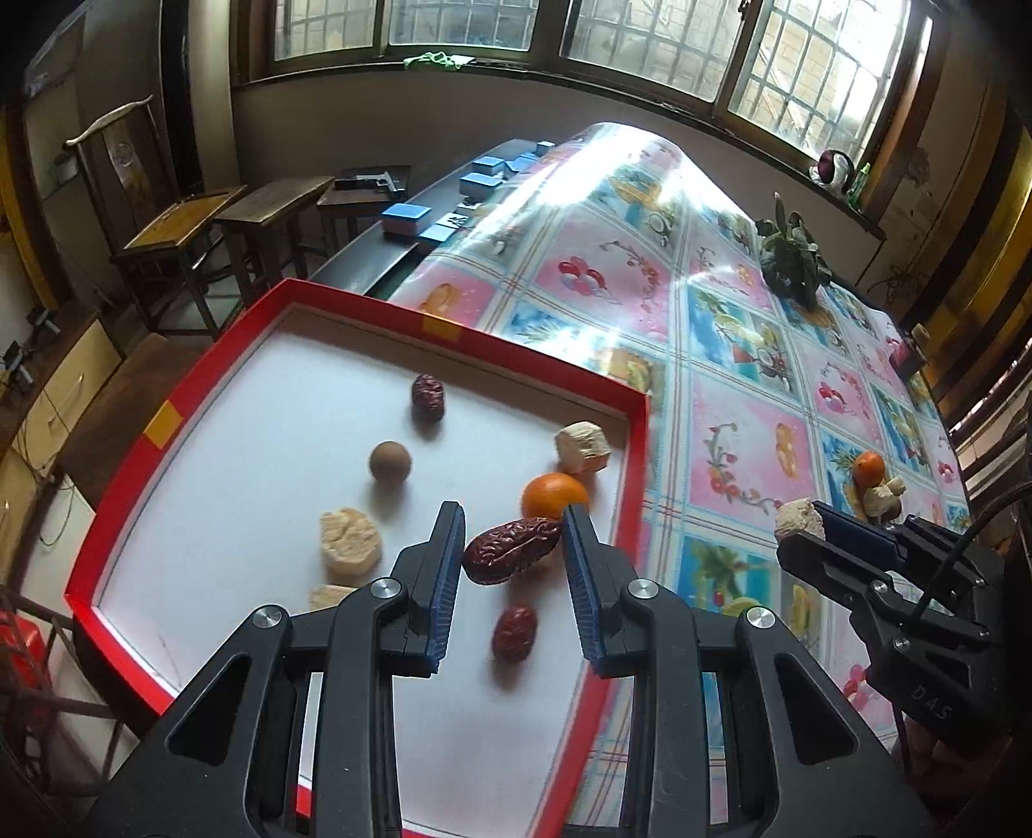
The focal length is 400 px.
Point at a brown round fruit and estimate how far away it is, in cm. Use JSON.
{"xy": [388, 461], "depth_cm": 17.9}
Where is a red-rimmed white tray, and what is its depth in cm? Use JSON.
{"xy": [206, 525], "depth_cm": 15.9}
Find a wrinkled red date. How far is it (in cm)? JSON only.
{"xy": [503, 551], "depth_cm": 11.2}
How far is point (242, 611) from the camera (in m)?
0.140
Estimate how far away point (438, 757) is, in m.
0.123
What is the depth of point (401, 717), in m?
0.131
